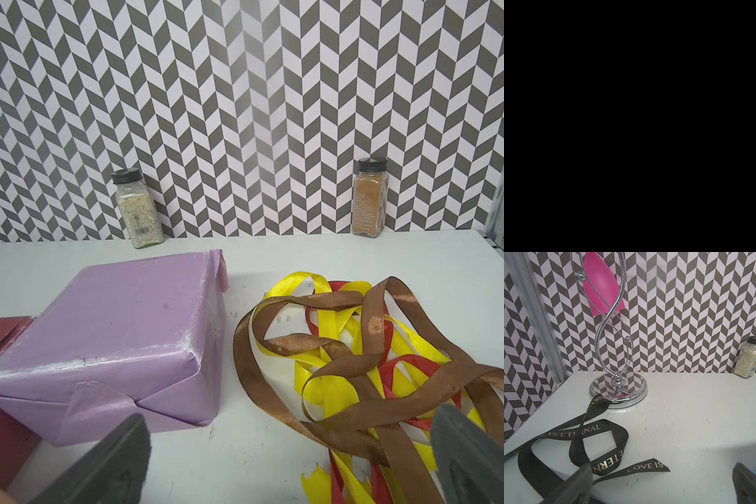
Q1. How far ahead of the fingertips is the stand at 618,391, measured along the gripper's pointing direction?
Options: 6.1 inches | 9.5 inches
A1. 9.5 inches

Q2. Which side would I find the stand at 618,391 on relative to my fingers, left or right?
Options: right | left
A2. left

